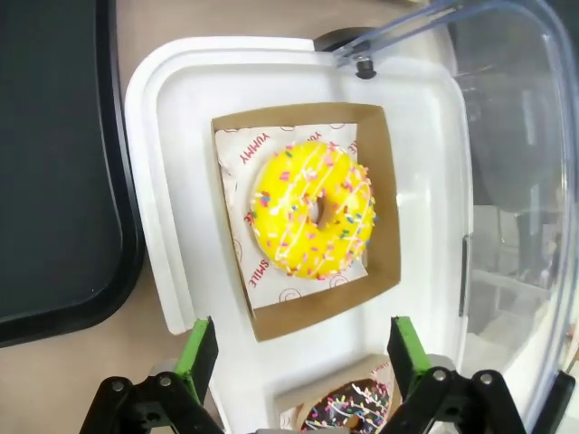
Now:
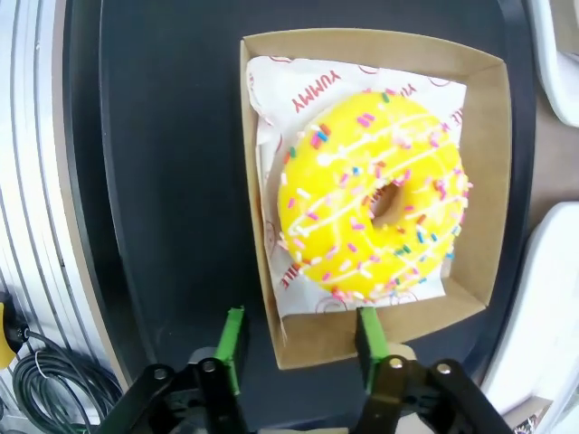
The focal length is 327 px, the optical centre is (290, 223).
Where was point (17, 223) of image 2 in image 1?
out of view
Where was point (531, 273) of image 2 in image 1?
[128, 124]
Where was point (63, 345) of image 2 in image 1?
out of view
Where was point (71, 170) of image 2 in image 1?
out of view
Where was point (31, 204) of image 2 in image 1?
out of view
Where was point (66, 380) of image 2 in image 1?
out of view
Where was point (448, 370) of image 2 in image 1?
on the gripper
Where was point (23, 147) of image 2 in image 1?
out of view
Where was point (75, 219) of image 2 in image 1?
out of view
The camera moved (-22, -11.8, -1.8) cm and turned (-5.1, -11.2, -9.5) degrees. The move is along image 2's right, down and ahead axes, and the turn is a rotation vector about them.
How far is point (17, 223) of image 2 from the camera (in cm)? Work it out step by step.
Match in image 1: out of view, so can't triangulate
Depth by eye ≈ 25.5 cm
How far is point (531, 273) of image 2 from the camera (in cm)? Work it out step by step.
Match in image 1: (128, 124)
Lens distortion: too large to triangulate
Depth by eye ≈ 18.7 cm
